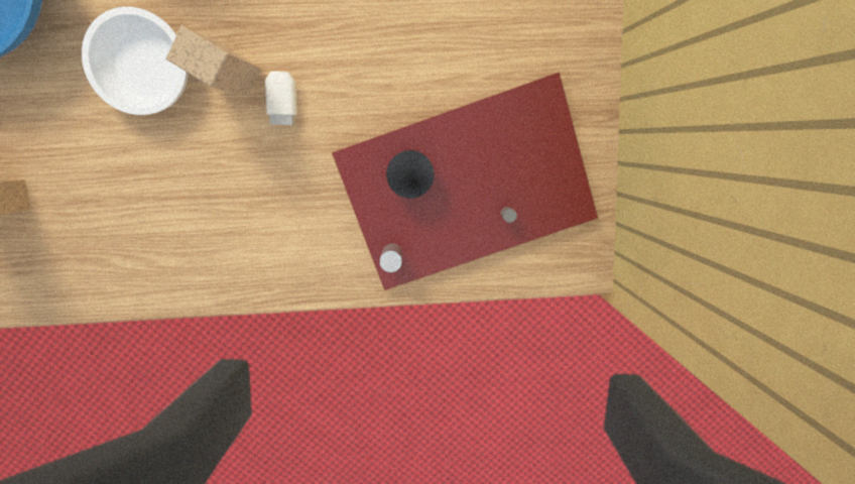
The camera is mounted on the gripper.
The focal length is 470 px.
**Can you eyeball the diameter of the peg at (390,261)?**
16 mm

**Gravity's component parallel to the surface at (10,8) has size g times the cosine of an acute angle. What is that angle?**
90°

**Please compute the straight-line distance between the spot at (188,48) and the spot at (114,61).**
102 mm

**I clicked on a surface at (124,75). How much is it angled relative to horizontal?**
1°

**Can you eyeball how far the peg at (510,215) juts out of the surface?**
12 mm

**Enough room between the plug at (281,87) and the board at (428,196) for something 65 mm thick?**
no

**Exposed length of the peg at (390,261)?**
25 mm

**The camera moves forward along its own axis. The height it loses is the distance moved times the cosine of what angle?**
12°

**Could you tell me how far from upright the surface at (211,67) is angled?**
90°

